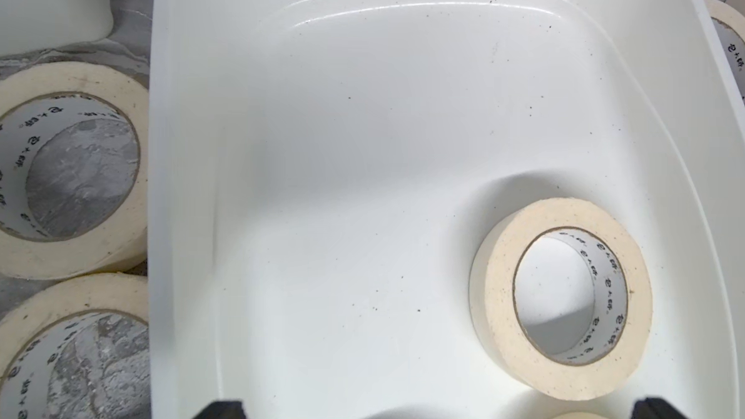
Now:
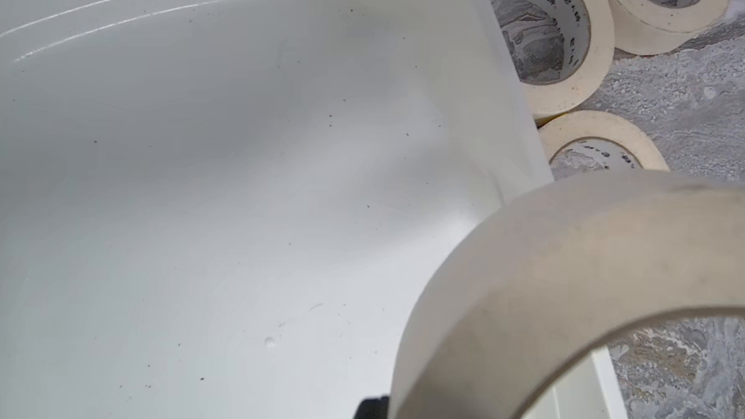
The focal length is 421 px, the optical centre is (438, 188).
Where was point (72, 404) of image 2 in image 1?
[315, 313]
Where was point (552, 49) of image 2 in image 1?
hidden
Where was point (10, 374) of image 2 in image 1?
[269, 279]
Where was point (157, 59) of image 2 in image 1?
[401, 42]
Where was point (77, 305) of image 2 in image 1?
[326, 230]
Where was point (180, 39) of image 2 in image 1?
[420, 29]
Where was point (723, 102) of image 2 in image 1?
out of view
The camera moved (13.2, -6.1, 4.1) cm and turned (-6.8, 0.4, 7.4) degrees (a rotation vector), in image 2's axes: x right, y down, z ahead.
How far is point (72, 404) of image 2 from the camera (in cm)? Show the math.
In image 1: (315, 313)
Lens distortion: small, but non-square pixels can throw off triangulation
Depth by eye ≈ 23.5 cm
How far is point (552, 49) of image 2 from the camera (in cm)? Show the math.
In image 1: hidden, so can't triangulate
Depth by eye ≈ 31.5 cm
